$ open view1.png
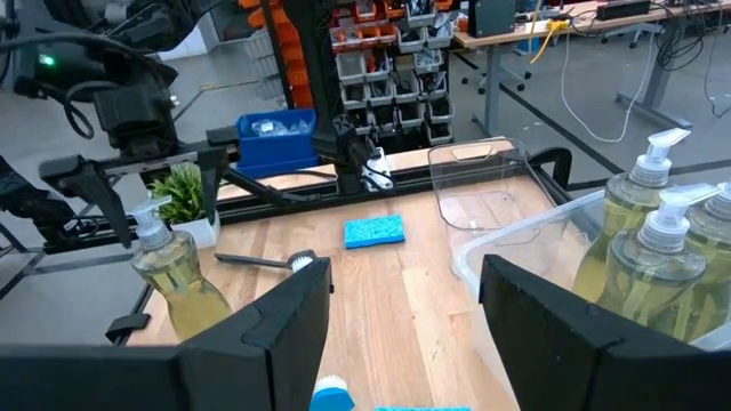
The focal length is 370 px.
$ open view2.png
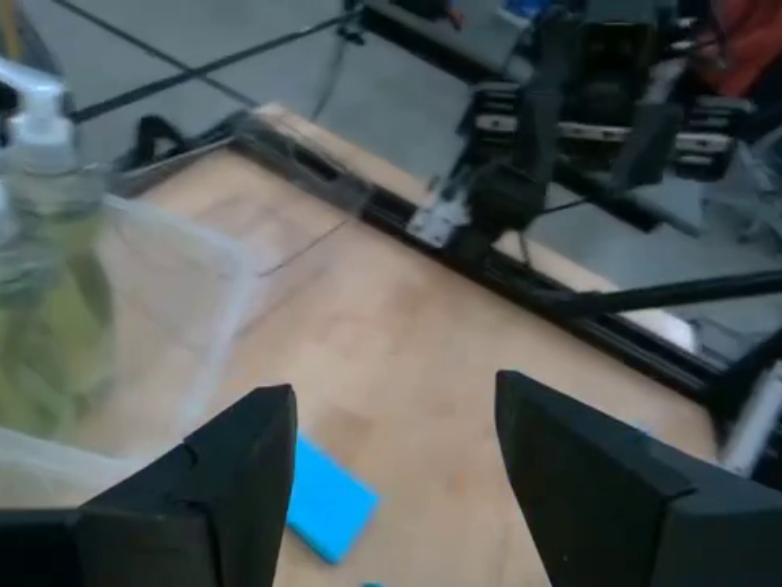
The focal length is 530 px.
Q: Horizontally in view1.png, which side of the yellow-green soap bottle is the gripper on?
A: Left.
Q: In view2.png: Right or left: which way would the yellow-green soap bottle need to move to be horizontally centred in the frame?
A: Right.
